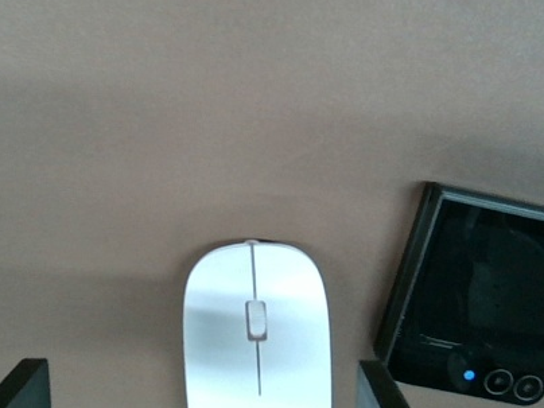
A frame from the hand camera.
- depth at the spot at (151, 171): 20.1 cm.
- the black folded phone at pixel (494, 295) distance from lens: 21.0 cm.
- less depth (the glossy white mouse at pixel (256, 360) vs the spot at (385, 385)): The spot at (385, 385).
